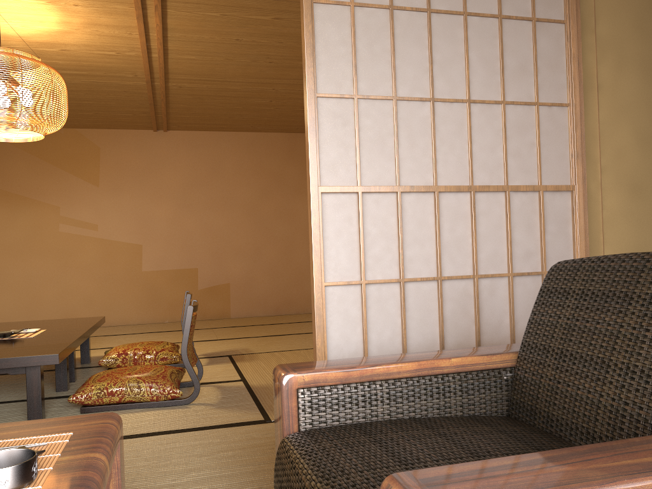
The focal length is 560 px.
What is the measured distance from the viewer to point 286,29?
4.24 meters

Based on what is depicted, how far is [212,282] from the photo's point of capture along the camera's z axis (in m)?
7.49

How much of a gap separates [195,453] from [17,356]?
1.10 metres

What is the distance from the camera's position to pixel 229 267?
24.8 ft

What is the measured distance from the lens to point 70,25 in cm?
403

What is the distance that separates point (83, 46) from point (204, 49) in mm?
929

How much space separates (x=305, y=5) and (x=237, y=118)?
532cm

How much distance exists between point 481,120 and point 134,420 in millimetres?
2494

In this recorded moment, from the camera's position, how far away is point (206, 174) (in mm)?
7483

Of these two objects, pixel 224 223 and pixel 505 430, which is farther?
pixel 224 223

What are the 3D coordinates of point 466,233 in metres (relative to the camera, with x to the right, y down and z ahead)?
(0.68, -0.11, 2.73)

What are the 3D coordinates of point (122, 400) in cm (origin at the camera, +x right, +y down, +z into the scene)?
(-109, 78, 303)

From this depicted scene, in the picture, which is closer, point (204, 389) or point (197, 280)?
point (204, 389)

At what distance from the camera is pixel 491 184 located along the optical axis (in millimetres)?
3317

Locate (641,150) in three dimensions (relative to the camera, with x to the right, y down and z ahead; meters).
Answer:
(1.19, -0.40, 2.13)

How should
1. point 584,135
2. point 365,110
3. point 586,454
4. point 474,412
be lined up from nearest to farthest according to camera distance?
point 586,454, point 474,412, point 584,135, point 365,110

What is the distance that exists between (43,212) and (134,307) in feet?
5.23

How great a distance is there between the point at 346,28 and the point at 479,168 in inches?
42.5

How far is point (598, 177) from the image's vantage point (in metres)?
2.08

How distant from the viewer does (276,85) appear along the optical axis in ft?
18.4

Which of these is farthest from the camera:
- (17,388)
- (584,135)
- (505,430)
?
(17,388)

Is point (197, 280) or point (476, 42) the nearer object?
point (476, 42)

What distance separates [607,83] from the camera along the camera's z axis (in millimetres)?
2095
